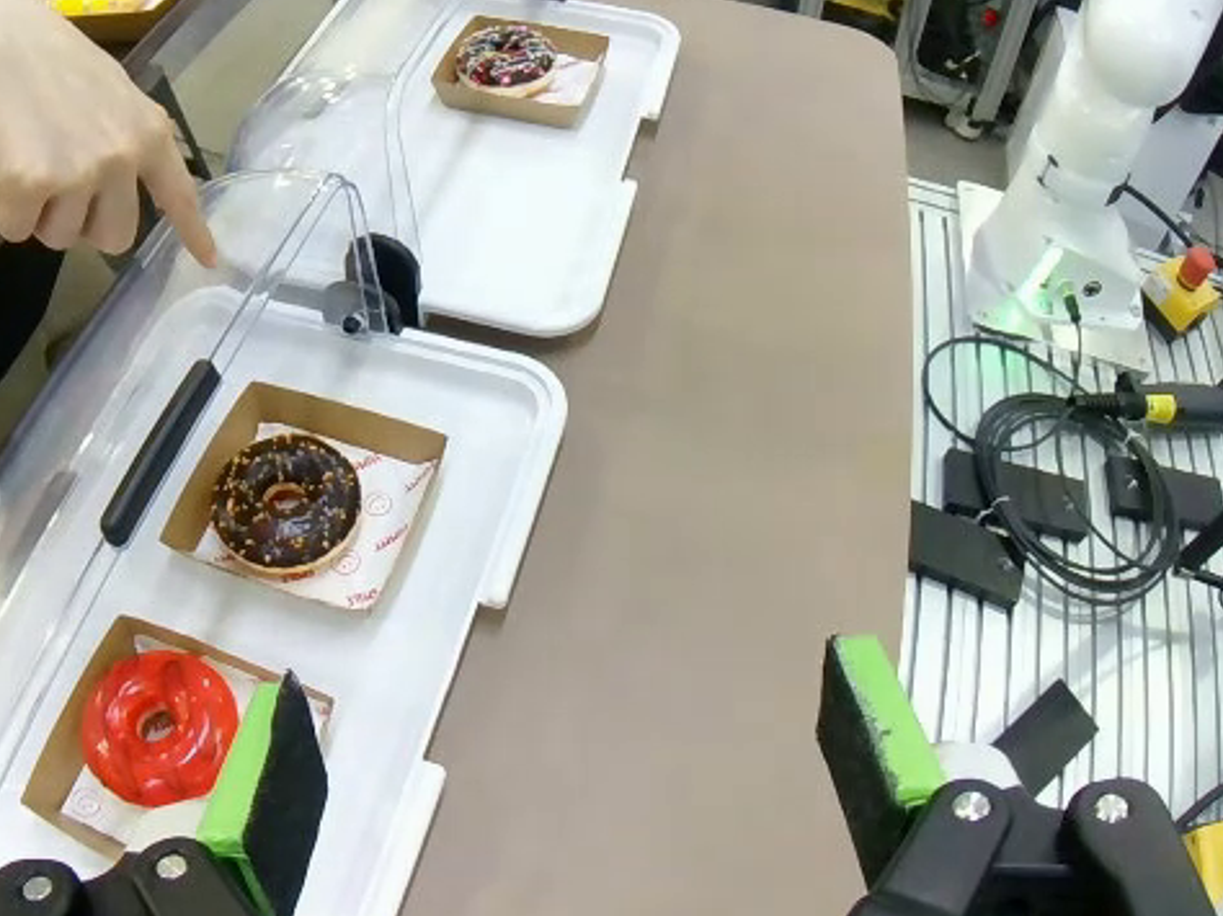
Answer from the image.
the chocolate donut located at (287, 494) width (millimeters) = 90
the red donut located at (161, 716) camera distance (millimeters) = 479
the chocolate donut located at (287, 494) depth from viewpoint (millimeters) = 559
